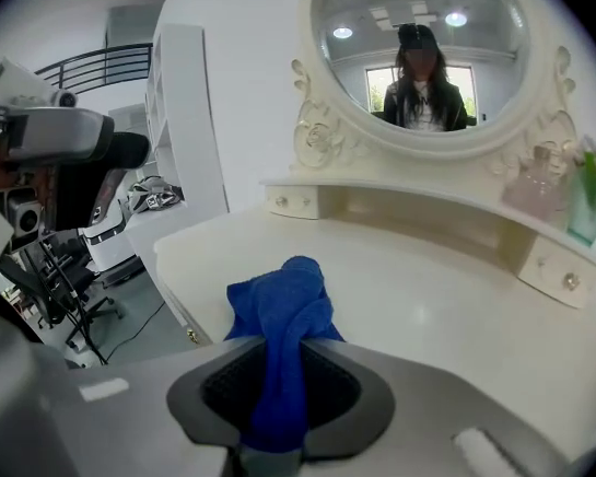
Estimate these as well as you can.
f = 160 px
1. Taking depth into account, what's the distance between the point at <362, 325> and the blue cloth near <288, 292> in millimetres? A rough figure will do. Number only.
77
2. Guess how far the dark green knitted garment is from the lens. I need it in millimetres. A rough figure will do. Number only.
Dark green knitted garment not found
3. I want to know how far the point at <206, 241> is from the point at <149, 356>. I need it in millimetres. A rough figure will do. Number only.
1105
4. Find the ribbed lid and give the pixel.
Not in the image
